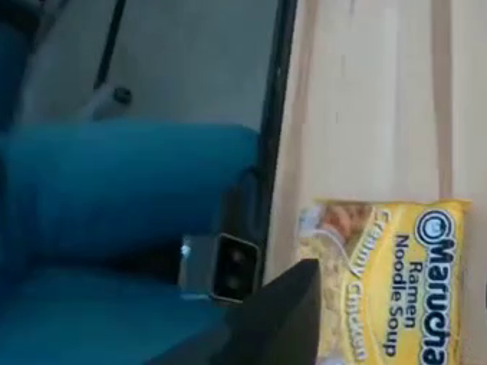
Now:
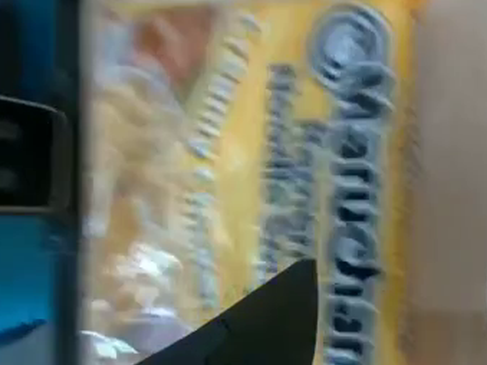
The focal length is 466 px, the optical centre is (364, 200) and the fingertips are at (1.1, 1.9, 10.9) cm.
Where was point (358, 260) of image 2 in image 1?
[439, 328]
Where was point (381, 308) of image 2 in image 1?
[449, 353]
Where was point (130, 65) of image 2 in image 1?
[321, 229]
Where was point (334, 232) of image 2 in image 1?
[426, 315]
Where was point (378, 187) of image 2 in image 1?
[449, 294]
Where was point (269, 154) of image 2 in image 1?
[395, 277]
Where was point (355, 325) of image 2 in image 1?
[436, 361]
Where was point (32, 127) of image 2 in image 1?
[248, 256]
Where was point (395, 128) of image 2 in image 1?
[456, 267]
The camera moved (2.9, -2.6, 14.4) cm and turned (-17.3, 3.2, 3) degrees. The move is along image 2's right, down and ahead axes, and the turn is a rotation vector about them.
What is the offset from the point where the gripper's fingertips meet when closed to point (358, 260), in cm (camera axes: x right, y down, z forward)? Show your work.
In image 1: (439, 328)
Lens distortion: small
With the camera's turn undone = (439, 328) rotated by (17.3, -3.2, -3) degrees = (413, 181)
Disparity in y = 181 − 260 = -79 px
Pixels from centre = 181 − 200 = -19 px
Depth = (focal length × move down − pixels from centre × move ahead) / disparity = (466 × (-2.6) − (-19) × 14.4) / (-79) = (-1211.6 − (-273.6)) / (-79) = -938 / (-79) = 11.9 cm
Right of the camera = (x − centre x) × depth / focal length = (358 − 364) × 11.9 / 466 = -0.2 cm
Down from the camera = (y − centre y) × depth / focal length = (260 − 200) × 11.9 / 466 = 1.5 cm
From the fingertips = (right, down, depth) − fingertips = (-0.2, 1.5, 11.9) − (1.1, 1.9, 10.9) = (-1.3, -0.4, 1.0) cm
If I closed now, would that point be between the fingertips? maybe
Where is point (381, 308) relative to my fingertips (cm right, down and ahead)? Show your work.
In image 1: (449, 353)
Lens distortion: small
With the camera's turn undone = (449, 353) rotated by (17.3, -3.2, -3) degrees = (423, 203)
Disparity in y = 203 − 308 = -105 px
Pixels from centre = 203 − 200 = 3 px
Depth = (focal length × move down − pixels from centre × move ahead) / disparity = (466 × (-2.6) − 3 × 14.4) / (-105) = (-1211.6 − 43.2) / (-105) = -1254.8 / (-105) = 12.0 cm
Right of the camera = (x − centre x) × depth / focal length = (381 − 364) × 12.0 / 466 = 0.4 cm
Down from the camera = (y − centre y) × depth / focal length = (308 − 200) × 12.0 / 466 = 2.8 cm
From the fingertips = (right, down, depth) − fingertips = (0.4, 2.8, 12.0) − (1.1, 1.9, 10.9) = (-0.7, 0.9, 1.1) cm
If I closed now, would that point be between the fingertips? maybe
